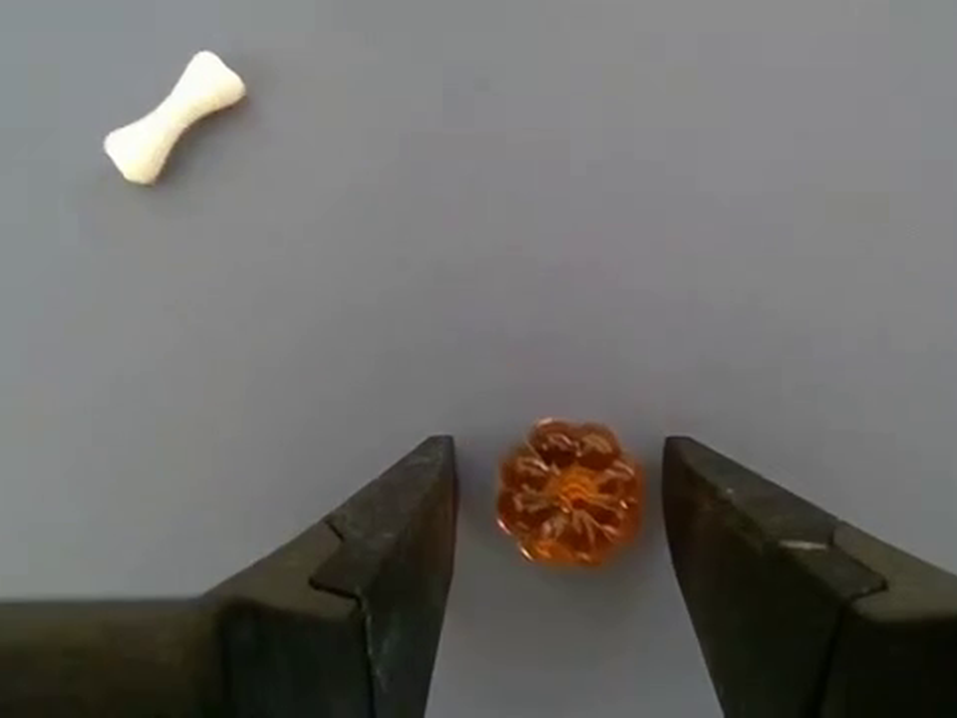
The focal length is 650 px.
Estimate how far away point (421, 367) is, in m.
0.109
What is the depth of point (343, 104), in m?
0.111
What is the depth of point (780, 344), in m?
0.110
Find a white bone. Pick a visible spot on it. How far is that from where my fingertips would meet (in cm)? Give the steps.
Where the fingertips would meet: at (566, 462), depth ≈ 10.9 cm
White bone: at (208, 90), depth ≈ 10.7 cm
Forward = object depth - fingertip depth = 10.7 - 10.9 = -0.2 cm
Right of the fingertips ≈ -6.0 cm
Down from the fingertips ≈ -6.2 cm
Total distance = √(forward² + right² + down²) = √((-0.2)² + (-6.0)² + (-6.2)²) = 8.6 cm
